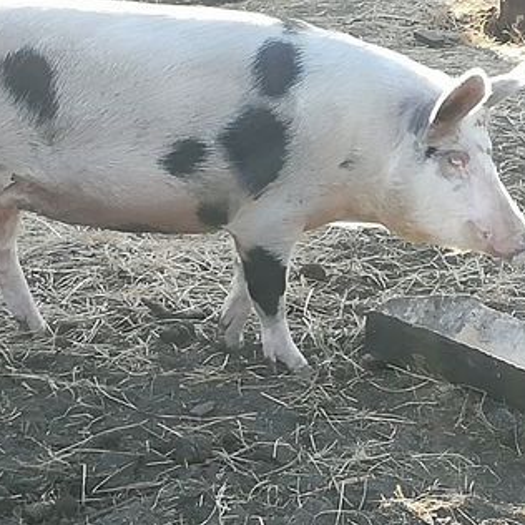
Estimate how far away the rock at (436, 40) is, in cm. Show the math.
Edges: (413, 37), (460, 41)
True size ≈ 24.9 cm
Apparent size = √((460 − 413)² + (41 − 37)²) = 47 px
Focal length ≈ 1390 px
Distance from the camera = focal length × true size ÷ apparent size = 1390 × 24.9 ÷ 47 = 736.4 cm
